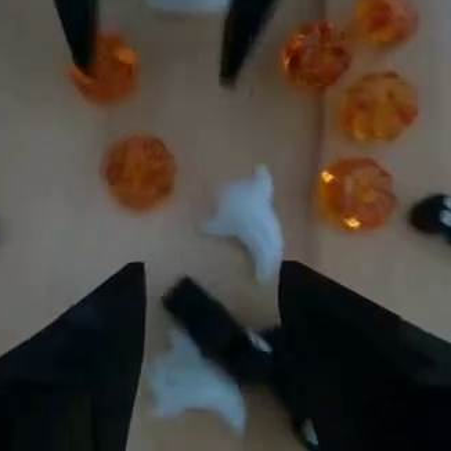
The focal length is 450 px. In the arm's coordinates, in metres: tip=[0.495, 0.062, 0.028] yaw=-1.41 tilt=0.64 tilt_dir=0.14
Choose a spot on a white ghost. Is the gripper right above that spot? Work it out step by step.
White ghost: at (192, 386)
Where the gripper would land: (199, 290)
Offset right in the picture ≈ -0.001 m
Offset up in the picture ≈ -0.027 m
Picture right, in the arm's axes = (cos(yaw), sin(yaw)) = (cos(-1.41), sin(-1.41)) = (0.160, -0.987)
Picture up, in the arm's axes = (-sin(yaw), cos(yaw)) = (0.987, 0.160)
Move = offset right · picture right + offset up · picture up = -0.001 · (0.160, -0.987) + (-0.027) · (0.987, 0.160) = (-0.027, -0.003) m
Goal = tip + move = (0.495, 0.062) + (-0.027, -0.003) = (0.468, 0.059) m
Distance to move = √((-0.027)² + (-0.003)²) = 0.027 m
Lined up (within 0.02 m)? 0.027 ≥ 0.02, so no
